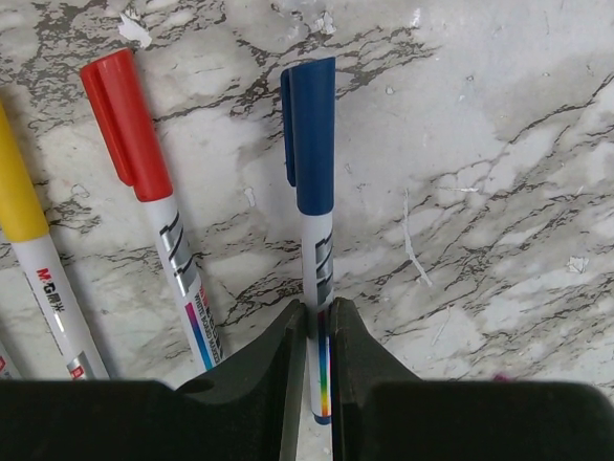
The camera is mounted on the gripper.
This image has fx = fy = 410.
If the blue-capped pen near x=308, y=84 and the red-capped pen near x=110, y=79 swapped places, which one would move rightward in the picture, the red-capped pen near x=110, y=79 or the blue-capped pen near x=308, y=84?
The red-capped pen
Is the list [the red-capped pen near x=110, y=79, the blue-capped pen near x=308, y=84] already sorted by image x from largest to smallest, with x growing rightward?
No
